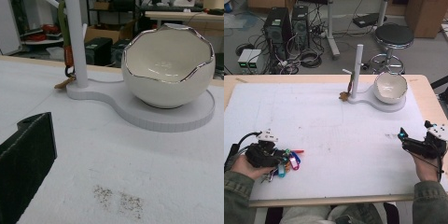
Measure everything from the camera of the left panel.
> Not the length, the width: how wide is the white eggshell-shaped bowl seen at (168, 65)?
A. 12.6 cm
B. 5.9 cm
A. 12.6 cm
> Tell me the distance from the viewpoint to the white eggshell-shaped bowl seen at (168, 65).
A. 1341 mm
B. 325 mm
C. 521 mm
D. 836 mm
B. 325 mm
